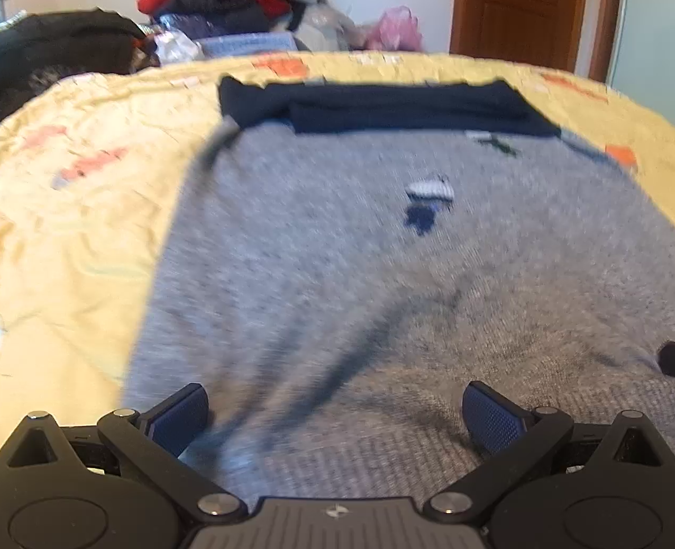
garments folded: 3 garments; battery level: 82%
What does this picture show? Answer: A grey knitted garment with dark folded fabric along its far end lies on a yellow patterned bed cover, with a gripper in front of it and piles of things in the background.
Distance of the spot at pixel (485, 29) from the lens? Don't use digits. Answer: Seventy-seven inches
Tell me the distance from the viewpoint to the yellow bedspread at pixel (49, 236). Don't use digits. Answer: Nine inches
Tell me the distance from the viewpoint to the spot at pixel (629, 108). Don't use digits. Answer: Twenty-four inches
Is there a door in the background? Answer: Yes, a brown one.
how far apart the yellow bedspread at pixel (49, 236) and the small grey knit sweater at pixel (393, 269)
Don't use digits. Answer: Ten inches
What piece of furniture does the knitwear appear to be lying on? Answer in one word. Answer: Bed
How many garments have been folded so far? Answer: So far, 3 garments have been folded.
